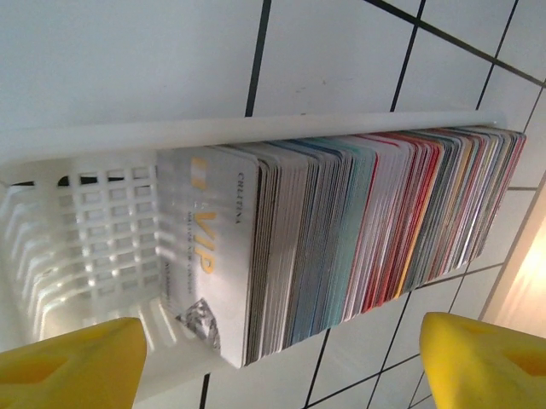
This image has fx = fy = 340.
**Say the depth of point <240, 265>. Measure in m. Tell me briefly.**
0.115m from the camera.

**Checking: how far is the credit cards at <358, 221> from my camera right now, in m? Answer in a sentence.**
The credit cards at <358, 221> sit about 0.137m away.

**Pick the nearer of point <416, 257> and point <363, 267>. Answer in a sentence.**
Point <363, 267> is in front.

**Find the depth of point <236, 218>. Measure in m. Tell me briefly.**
Maybe 0.110m.

